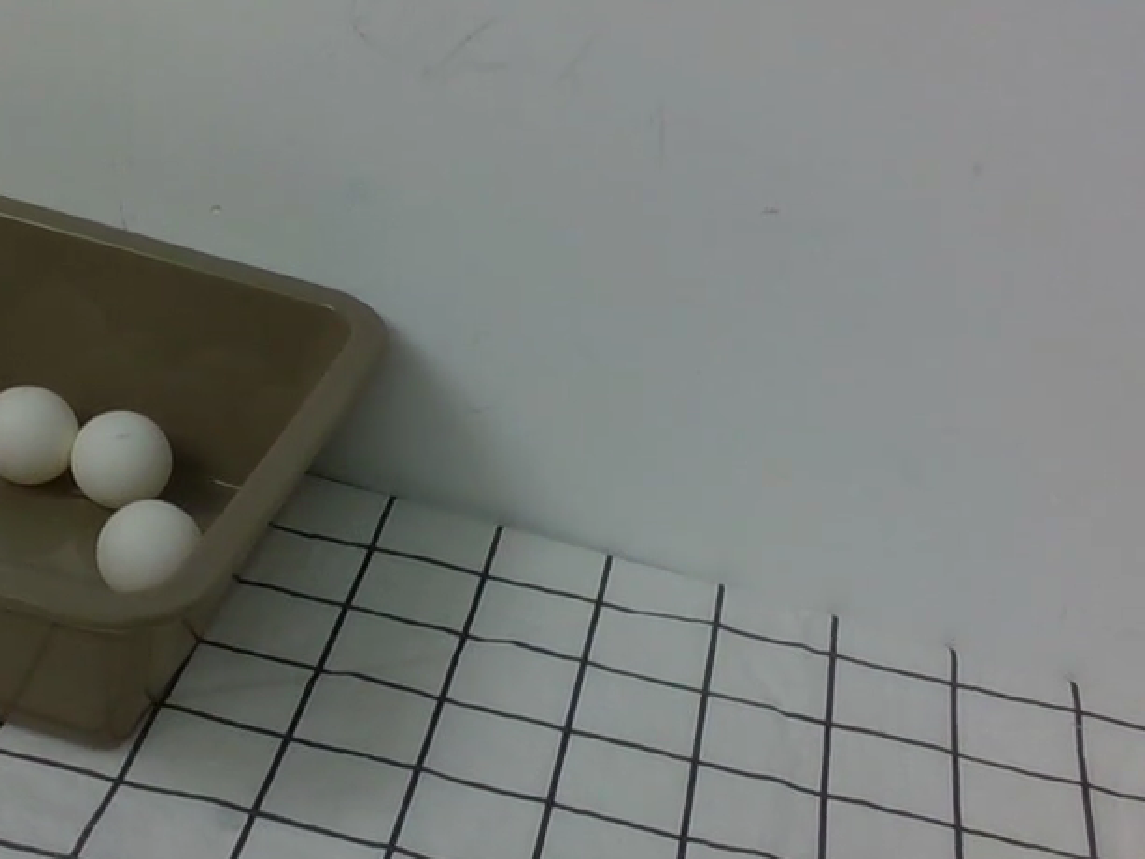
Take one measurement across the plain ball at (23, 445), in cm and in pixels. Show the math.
True size: about 4.0 cm
Edges: (13, 480), (40, 386)
Size in pixels = sqrt((40 - 13)^2 + (480 - 386)^2) = 98 px
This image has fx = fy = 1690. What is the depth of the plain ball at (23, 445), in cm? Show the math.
Distance from the camera = focal length * true size / size in pixels = 1690 * 4.0 / 98 = 69.0 cm
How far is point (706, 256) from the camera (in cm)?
63.5
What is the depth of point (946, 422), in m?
0.65
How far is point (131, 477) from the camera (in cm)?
68.1
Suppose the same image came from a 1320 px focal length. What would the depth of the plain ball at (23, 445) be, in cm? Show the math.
Distance from the camera = focal length * true size / size in pixels = 1320 * 4.0 / 98 = 53.9 cm
